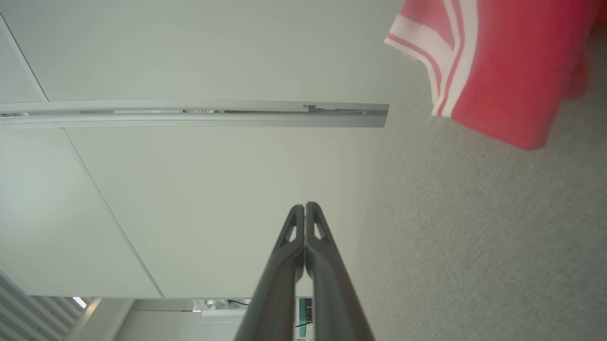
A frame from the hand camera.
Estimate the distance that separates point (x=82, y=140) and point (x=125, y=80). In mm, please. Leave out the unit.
286
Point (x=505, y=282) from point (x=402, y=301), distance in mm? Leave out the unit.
152
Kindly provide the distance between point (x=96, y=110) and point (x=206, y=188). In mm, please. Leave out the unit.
396
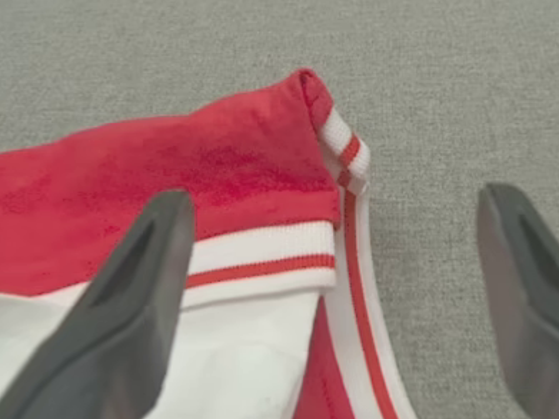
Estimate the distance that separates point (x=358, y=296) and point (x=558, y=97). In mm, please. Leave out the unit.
117
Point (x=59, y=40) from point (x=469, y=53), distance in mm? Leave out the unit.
193
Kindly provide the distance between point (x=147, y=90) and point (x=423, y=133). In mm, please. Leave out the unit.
117
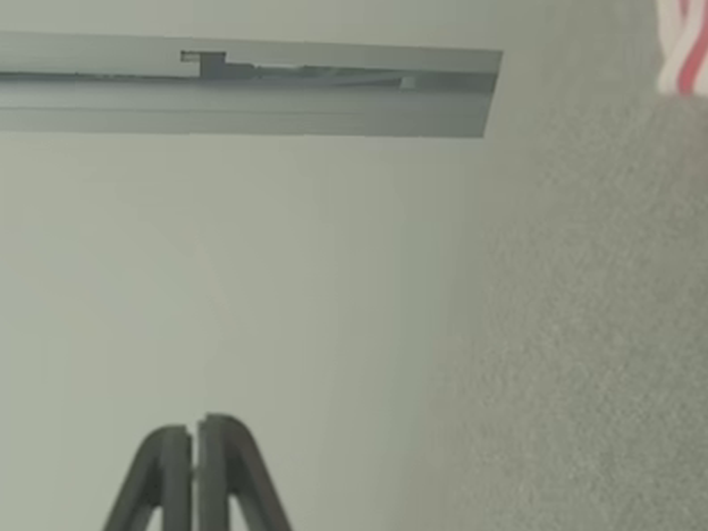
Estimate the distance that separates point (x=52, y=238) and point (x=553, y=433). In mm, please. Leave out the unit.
545
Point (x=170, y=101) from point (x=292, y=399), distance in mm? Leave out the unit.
308
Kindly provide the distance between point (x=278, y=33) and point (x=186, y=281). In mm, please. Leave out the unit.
224
